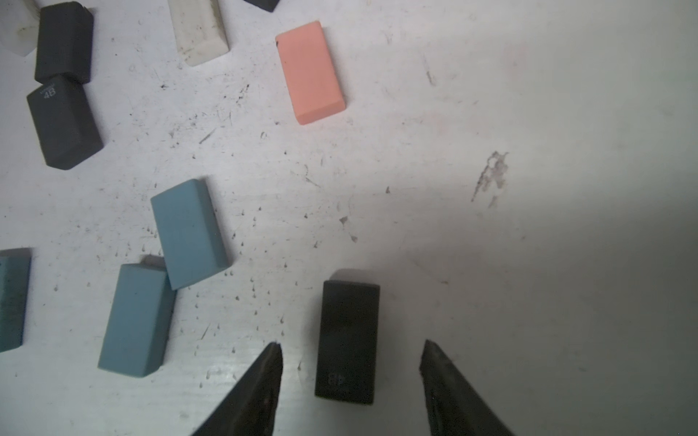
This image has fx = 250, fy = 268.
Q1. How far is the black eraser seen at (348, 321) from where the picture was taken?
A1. 11 cm or so.

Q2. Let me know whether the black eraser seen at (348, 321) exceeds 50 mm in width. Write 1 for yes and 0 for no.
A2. 0

